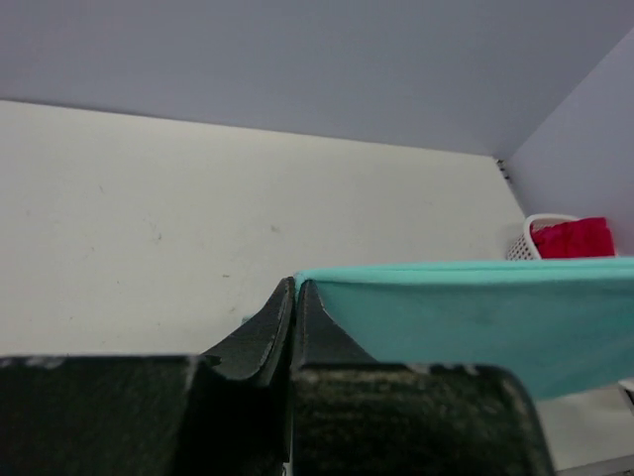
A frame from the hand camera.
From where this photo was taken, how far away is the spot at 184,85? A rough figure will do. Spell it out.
seven hundred eight millimetres
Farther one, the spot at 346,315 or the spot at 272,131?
the spot at 272,131
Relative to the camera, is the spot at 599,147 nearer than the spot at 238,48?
no
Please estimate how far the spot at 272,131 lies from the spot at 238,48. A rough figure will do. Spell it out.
one hundred ninety-nine millimetres
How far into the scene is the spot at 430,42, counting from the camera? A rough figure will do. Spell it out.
seven hundred two millimetres
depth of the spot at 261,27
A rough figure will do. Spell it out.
six hundred thirty-two millimetres
